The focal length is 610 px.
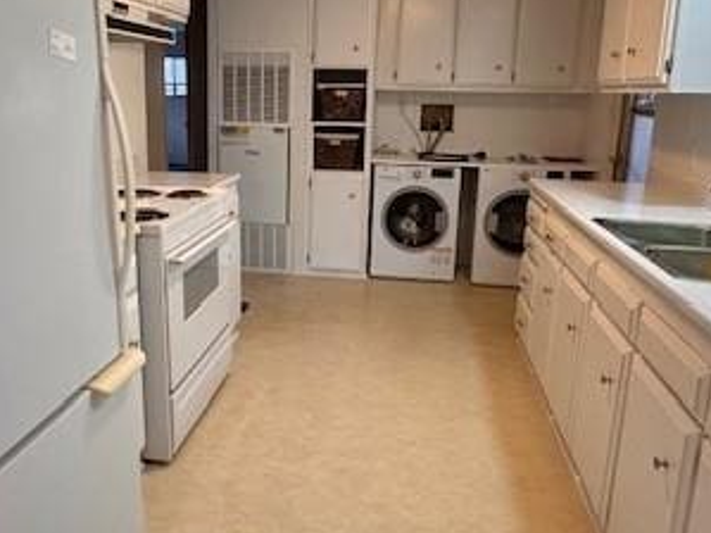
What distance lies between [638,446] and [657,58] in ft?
5.46

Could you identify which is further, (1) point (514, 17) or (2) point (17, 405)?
(1) point (514, 17)

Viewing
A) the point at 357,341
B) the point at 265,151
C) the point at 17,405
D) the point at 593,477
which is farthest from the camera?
the point at 265,151

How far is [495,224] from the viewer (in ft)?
14.9

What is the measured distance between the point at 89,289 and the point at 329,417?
63.7 inches

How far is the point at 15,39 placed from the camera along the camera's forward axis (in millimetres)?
1003

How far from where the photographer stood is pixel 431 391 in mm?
3035

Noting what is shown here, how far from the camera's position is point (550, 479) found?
7.99 ft

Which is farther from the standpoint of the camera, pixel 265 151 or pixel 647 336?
pixel 265 151

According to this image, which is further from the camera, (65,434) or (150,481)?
(150,481)

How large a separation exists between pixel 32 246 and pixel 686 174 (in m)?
3.01

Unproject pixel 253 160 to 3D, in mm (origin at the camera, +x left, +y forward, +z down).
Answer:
(782, 4440, -803)

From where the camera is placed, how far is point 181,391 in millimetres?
2406

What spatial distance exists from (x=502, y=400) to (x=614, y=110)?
247 cm

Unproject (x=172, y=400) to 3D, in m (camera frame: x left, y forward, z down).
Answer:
(0.71, 2.32, 0.50)

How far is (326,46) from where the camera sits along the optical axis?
4250 mm

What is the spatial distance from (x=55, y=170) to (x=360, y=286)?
342 cm

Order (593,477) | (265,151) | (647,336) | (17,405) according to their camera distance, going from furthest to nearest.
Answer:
(265,151), (593,477), (647,336), (17,405)

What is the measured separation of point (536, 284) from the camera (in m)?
3.18

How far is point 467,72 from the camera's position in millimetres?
4622

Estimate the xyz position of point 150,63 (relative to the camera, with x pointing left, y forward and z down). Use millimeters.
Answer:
(1413, 3952, -1399)

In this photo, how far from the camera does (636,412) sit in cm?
178

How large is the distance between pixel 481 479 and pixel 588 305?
0.75 metres
